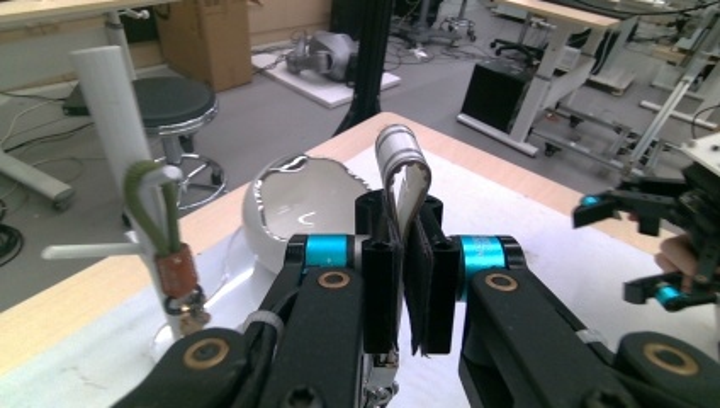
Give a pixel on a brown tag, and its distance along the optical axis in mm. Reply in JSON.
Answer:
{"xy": [177, 271], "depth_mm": 237}

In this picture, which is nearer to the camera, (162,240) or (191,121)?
(162,240)

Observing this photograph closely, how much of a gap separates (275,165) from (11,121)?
2.037 m

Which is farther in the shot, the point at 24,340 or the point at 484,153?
the point at 484,153

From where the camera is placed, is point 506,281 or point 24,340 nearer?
point 506,281

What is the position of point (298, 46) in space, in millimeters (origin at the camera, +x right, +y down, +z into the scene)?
(-420, -1060, 2478)

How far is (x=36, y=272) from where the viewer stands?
109.1cm

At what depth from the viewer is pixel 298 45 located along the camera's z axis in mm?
2495

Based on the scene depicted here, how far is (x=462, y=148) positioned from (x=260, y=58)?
87.32 inches

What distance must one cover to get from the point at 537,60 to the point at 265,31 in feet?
7.390

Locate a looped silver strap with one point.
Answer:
(403, 170)

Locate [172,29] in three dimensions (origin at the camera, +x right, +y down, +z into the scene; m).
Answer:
(-1.074, -0.996, 2.091)

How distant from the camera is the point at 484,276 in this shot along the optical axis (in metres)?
0.072

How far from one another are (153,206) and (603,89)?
11.191 feet

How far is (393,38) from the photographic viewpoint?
10.838 feet

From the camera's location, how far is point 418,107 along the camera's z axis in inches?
89.20

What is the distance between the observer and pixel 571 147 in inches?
76.57

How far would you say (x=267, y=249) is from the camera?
331 mm

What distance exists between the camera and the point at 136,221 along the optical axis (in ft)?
0.696
